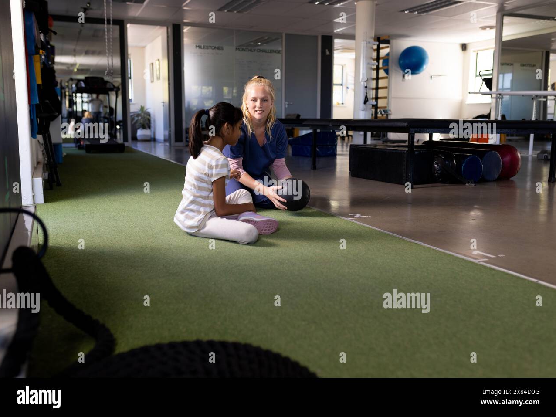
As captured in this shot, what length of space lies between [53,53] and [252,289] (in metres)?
5.90

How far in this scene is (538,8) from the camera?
30.4 ft

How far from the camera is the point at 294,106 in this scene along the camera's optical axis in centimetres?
1191

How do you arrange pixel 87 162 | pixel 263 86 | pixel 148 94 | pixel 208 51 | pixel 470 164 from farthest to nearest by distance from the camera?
pixel 148 94, pixel 208 51, pixel 87 162, pixel 470 164, pixel 263 86

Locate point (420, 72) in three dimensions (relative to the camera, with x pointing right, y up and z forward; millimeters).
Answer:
(3728, 3540, 13172)

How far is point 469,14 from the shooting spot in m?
9.81

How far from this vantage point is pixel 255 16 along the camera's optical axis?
9.84 meters

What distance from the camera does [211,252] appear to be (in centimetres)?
223

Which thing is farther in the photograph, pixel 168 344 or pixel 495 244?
pixel 495 244

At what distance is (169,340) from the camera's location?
1.33m

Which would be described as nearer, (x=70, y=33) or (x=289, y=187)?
(x=289, y=187)

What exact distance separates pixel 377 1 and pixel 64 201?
277 inches

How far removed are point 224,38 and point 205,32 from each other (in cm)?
44

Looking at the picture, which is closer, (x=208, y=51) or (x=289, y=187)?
(x=289, y=187)

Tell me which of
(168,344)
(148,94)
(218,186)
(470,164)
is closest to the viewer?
(168,344)

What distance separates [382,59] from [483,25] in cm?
270

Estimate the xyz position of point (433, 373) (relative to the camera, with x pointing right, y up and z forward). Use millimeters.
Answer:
(361, -383, 1170)

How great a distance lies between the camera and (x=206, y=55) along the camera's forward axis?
10984mm

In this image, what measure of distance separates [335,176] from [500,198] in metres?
1.77

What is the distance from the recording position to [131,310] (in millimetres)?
1546

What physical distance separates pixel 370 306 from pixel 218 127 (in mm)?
1173

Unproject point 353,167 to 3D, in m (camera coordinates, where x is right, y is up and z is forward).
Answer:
(0.77, 0.42, 5.14)

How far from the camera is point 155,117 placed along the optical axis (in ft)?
43.5
